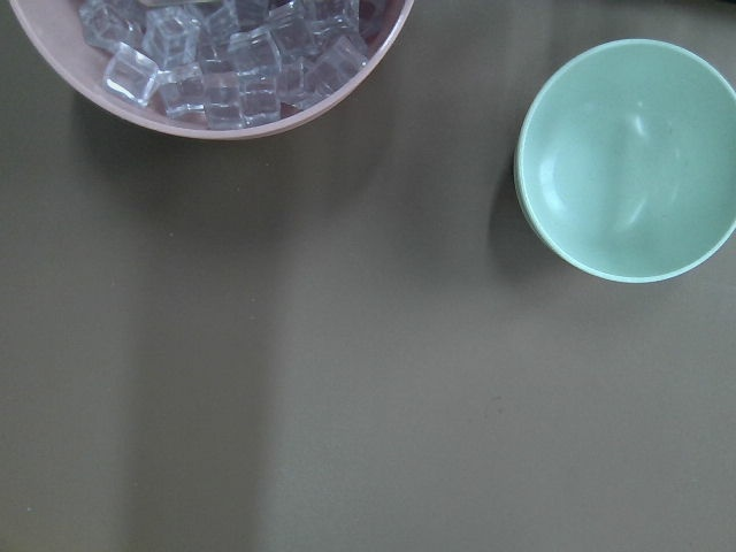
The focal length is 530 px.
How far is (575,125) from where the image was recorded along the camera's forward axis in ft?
1.124

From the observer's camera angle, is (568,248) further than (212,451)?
No

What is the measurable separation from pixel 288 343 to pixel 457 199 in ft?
0.478

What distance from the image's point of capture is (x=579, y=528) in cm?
36.0

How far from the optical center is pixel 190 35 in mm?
279

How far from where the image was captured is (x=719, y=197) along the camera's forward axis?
311 millimetres

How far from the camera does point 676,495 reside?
362mm

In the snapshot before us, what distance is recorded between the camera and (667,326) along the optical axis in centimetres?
35.8

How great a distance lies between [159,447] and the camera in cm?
34.6

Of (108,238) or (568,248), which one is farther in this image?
(108,238)

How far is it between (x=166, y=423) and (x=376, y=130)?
0.771 feet

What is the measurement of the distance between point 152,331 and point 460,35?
0.278m

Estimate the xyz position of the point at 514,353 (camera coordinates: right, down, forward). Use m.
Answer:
(0.097, 0.053, 0.355)

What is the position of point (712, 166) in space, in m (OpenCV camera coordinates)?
(0.204, -0.064, 0.316)

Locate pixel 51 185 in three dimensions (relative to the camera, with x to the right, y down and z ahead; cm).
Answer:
(-20.2, -5.6, 33.7)

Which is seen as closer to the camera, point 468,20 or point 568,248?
point 568,248

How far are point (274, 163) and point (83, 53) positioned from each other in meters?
0.119

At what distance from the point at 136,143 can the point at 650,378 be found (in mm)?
373

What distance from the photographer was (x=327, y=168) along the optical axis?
345 mm

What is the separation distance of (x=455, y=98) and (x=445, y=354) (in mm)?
169

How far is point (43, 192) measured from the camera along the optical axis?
1.106ft
